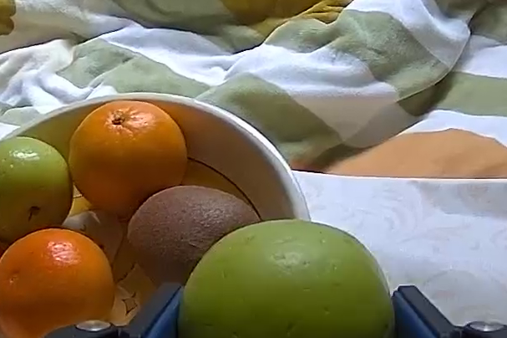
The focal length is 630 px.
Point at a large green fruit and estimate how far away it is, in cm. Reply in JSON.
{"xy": [287, 309], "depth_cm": 11.3}
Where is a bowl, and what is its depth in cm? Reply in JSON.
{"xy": [232, 158], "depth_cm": 29.8}
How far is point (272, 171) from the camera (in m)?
0.28
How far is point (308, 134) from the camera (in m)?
0.52
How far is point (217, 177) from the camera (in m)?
0.30
